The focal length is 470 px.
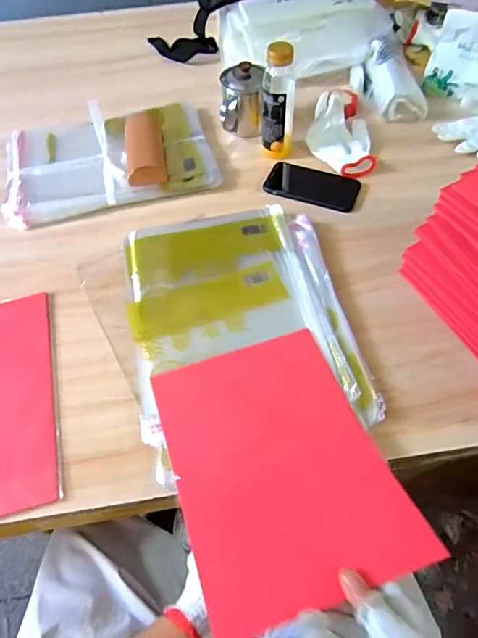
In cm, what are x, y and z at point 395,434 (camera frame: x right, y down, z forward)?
(17.6, 13.0, 52.6)

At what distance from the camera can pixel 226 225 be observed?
707 millimetres

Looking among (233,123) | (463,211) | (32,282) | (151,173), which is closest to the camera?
(463,211)

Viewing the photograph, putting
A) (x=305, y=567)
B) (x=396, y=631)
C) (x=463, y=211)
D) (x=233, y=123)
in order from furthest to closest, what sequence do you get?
1. (x=233, y=123)
2. (x=463, y=211)
3. (x=305, y=567)
4. (x=396, y=631)

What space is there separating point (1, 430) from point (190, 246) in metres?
0.343

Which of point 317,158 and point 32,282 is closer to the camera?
point 32,282

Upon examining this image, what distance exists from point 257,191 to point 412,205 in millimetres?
244

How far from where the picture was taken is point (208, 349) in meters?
0.589

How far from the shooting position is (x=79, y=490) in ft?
1.654

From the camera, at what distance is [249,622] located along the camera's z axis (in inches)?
15.09

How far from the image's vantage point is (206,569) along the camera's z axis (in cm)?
41.2

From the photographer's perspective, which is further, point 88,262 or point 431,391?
point 88,262

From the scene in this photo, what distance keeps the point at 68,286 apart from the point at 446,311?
20.27 inches

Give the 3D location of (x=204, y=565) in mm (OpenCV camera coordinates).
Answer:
(-31, 218, 415)

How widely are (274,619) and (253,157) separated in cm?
68.4

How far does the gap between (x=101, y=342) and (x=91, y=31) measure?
82.7cm

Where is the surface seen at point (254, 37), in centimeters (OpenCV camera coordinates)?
(2.9, -52.7, 87.4)

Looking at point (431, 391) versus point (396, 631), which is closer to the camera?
point (396, 631)

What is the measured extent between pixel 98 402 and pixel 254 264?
27.6 cm

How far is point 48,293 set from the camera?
2.134 feet

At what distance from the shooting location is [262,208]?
72.8cm

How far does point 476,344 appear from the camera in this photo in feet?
1.877

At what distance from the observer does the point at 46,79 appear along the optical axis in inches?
40.05
